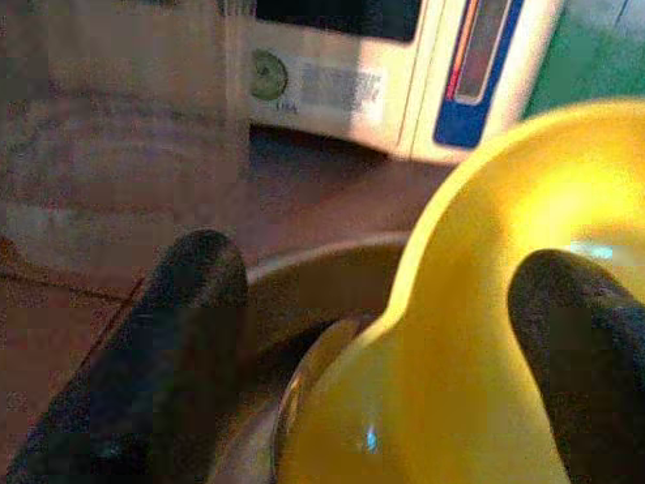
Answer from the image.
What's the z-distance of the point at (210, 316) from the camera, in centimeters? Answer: 8.1
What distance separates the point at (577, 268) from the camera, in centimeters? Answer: 8.9
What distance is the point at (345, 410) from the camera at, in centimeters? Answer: 9.9
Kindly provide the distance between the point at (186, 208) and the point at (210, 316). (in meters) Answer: 0.113
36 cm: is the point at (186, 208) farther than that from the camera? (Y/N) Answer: N
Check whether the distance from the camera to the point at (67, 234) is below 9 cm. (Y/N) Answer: N
